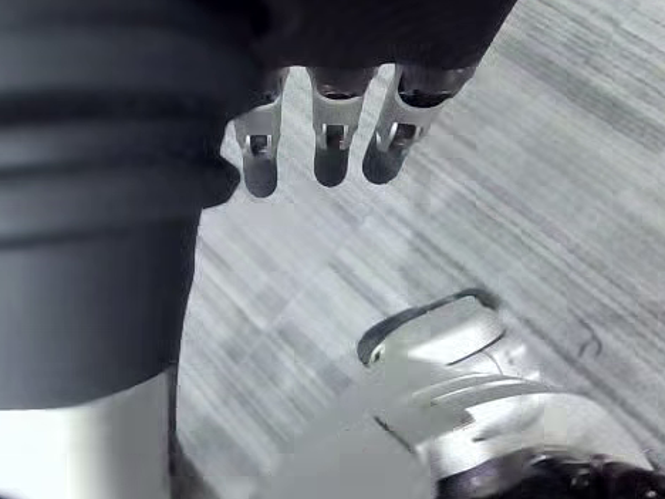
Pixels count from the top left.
Input: From the camera, how far is the point at [374, 39]? No need to be exact.
Output: It's 9 centimetres away.
Input: Give me the range from the camera to the point at [483, 131]. No need to be exact.
Output: Around 60 centimetres.
Input: what depth is the point at [294, 276] at
No need to be exact.
Output: About 63 centimetres.
Input: Please estimate how far the point at [557, 368] lies from the point at [483, 131]. No need to be exact.
Output: Roughly 32 centimetres in a straight line.
Input: Checking: how far is the point at [344, 60] from my camera right now? No need to be exact.
Output: The depth is 9 centimetres.
Input: What distance is the point at [390, 165] from the camera at? No need to be exact.
Output: Looks like 19 centimetres.
